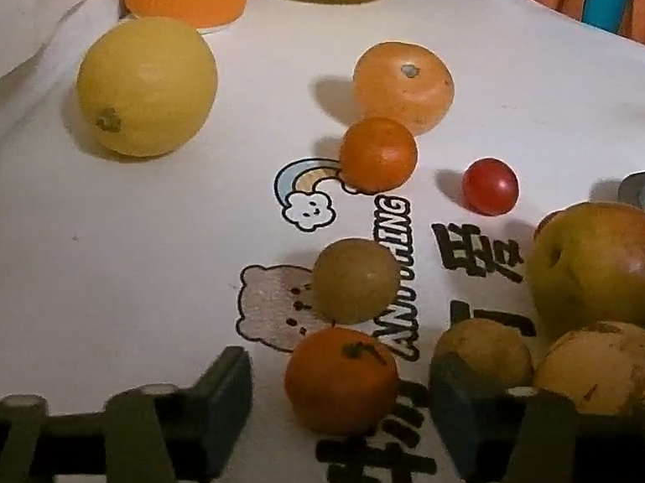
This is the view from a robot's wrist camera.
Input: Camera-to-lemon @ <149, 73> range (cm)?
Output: roughly 21.7 cm
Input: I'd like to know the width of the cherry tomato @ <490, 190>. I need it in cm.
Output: roughly 2.4 cm
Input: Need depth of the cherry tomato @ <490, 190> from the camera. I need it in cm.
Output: roughly 25.5 cm
